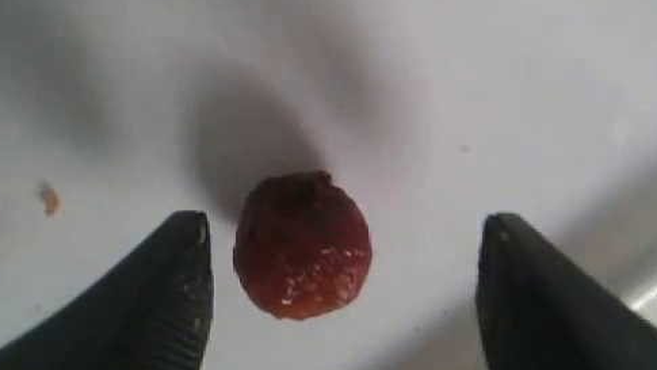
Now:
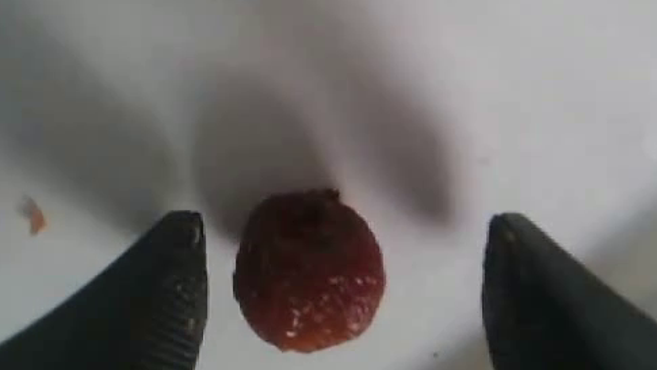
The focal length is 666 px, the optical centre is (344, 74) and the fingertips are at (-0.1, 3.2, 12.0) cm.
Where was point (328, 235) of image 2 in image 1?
[320, 213]
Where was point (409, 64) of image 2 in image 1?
[393, 59]
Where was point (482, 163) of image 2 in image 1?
[461, 150]
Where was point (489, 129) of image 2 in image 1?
[466, 119]
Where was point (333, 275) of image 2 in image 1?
[325, 247]
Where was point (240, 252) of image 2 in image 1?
[239, 229]
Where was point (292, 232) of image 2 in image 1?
[287, 210]
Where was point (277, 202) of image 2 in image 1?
[272, 184]
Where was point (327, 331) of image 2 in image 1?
[318, 299]
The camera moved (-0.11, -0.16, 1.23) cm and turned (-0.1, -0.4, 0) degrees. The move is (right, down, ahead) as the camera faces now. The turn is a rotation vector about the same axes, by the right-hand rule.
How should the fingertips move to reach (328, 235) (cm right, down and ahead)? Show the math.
Match in image 1: (320, 213)
Lens distortion: small
Corrected for the turn = (320, 213) rotated by (0.1, 0.4, 0) degrees = (325, 212)
Parallax in y = 212 − 235 = -23 px
Pixels from centre = 212 − 74 = 138 px
Depth = (focal length × move down − pixels from centre × move ahead) / parallax = (666 × (-0.16) − 138 × 1.23) / (-23) = (-106.56 − 169.74) / (-23) = -276.3 / (-23) = 12.0 cm
Right of the camera = (x − centre x) × depth / focal length = (328 − 344) × 12.0 / 666 = -0.3 cm
Down from the camera = (y − centre y) × depth / focal length = (235 − 74) × 12.0 / 666 = 2.9 cm
From the fingertips = (right, down, depth) − fingertips = (-0.3, 2.9, 12.0) − (-0.1, 3.2, 12.0) = (-0.2, -0.3, 0.0) cm
Would closing now pinch that exact spot? yes
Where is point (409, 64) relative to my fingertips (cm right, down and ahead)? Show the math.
Match in image 1: (393, 59)
Lens distortion: small
Corrected for the turn = (393, 59) rotated by (0.1, 0.4, 0) degrees = (398, 58)
Parallax in x = 398 − 409 = -11 px
Pixels from centre = 398 − 344 = 54 px
Depth = (focal length × move right − pixels from centre × move ahead) / parallax = (666 × (-0.11) − 54 × 1.23) / (-11) = (-73.26 − 66.42) / (-11) = -139.68 / (-11) = 12.7 cm
Right of the camera = (x − centre x) × depth / focal length = (409 − 344) × 12.7 / 666 = 1.2 cm
Down from the camera = (y − centre y) × depth / focal length = (64 − 74) × 12.7 / 666 = -0.2 cm
From the fingertips = (right, down, depth) − fingertips = (1.2, -0.2, 12.7) − (-0.1, 3.2, 12.0) = (1.3, -3.4, 0.7) cm
Would closing now pinch that exact spot? no
